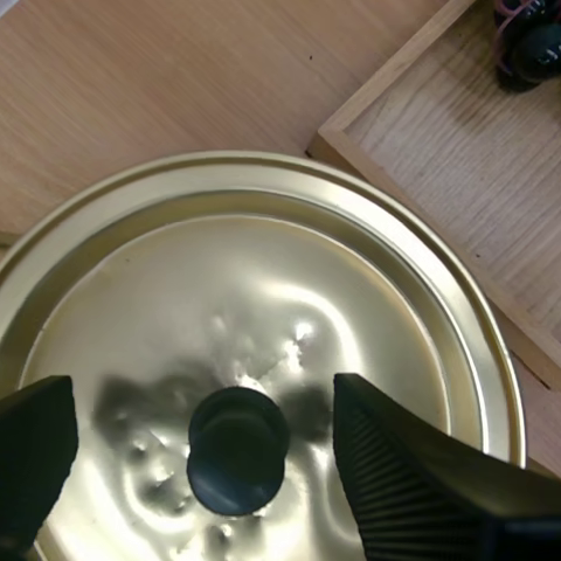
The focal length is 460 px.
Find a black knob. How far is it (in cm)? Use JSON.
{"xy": [237, 449], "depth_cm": 10.5}
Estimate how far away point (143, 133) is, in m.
0.212
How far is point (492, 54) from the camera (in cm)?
21.2
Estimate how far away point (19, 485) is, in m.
0.089
